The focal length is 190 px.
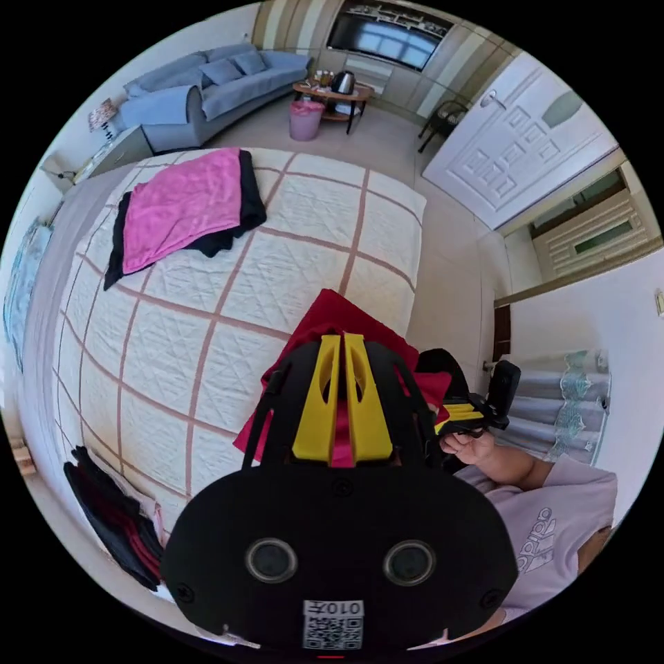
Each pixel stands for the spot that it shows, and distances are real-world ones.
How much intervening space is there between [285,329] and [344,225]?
0.246m

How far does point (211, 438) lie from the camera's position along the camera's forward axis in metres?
0.279

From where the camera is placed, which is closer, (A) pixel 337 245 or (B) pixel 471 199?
(A) pixel 337 245

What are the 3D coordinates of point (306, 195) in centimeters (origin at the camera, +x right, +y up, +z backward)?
(-6.3, 32.0, -36.1)

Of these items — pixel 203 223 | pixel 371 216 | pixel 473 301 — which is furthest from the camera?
pixel 473 301

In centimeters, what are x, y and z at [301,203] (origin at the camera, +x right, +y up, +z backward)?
(-7.1, 29.5, -35.7)

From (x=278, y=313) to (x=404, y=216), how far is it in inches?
14.76

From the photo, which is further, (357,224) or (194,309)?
(357,224)

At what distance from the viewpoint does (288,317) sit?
327 mm

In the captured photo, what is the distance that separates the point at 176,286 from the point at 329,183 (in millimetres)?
406

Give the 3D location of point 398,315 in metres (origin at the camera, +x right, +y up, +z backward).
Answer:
(0.127, 0.048, -0.370)

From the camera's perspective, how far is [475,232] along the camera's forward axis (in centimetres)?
135.6

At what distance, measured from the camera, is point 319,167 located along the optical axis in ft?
1.237

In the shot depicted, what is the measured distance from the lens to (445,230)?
1.260 m

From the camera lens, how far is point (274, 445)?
0.207 feet

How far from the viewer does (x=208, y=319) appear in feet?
1.000

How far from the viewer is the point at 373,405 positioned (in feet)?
0.255

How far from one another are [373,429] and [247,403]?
29.1 centimetres

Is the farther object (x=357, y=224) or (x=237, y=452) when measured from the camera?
(x=357, y=224)

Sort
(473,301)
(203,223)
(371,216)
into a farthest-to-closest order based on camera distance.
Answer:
(473,301) > (371,216) > (203,223)

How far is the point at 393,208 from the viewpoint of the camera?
393 mm

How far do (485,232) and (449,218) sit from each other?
0.540 m

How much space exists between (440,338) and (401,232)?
90.1 cm
